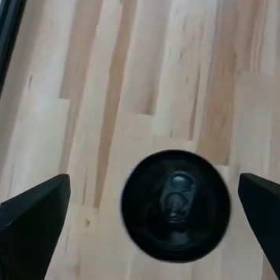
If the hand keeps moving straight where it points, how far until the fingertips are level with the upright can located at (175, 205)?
Approximately 0.005 metres.
